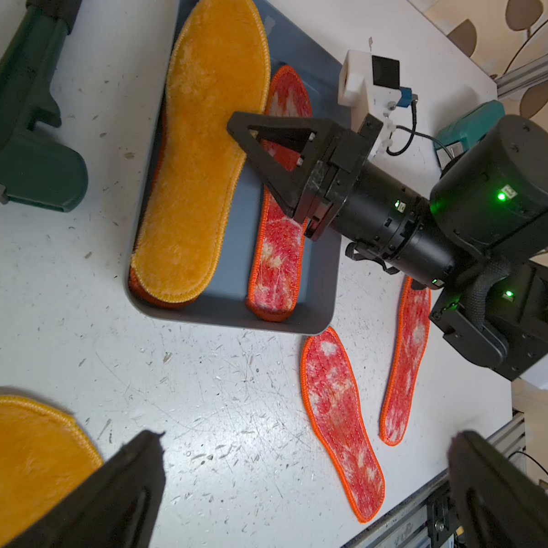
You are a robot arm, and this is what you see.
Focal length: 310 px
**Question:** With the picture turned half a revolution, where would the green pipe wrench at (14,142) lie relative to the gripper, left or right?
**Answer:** right

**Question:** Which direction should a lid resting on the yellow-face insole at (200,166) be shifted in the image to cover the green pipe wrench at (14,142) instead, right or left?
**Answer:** left

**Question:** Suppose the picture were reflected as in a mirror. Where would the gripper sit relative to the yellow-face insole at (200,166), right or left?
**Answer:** left

